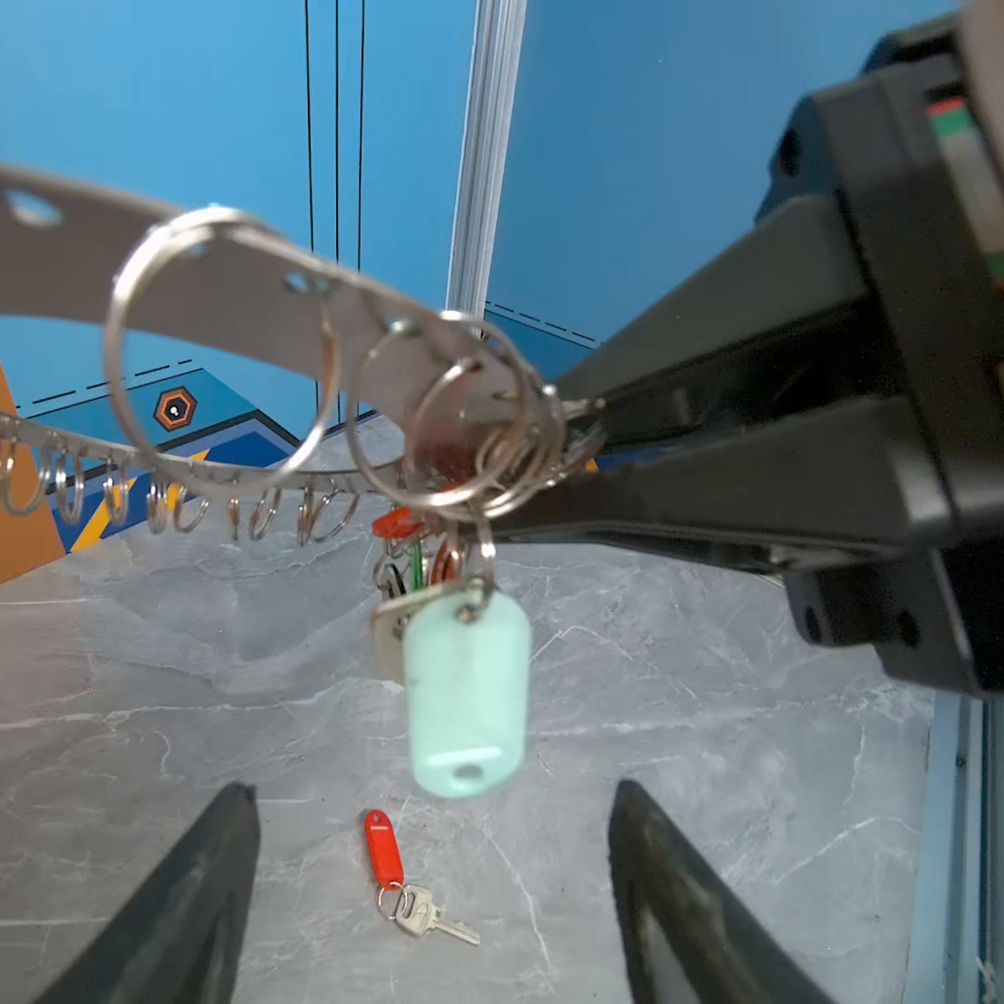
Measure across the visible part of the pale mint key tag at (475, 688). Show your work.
Real span ≈ 2.1 cm
Opposite edges: (406, 688), (528, 688)
Span in the image = 528 − 406 = 122 px
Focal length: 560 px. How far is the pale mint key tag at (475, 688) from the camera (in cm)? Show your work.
Depth = focal length × real span ÷ span in the image = 560 × 2.1 ÷ 122 = 9.6 cm
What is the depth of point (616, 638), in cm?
54.7
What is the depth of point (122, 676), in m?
0.462
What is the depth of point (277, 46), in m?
0.526
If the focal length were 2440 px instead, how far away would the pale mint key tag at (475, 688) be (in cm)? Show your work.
Depth = focal length × real span ÷ span in the image = 2440 × 2.1 ÷ 122 = 42.0 cm
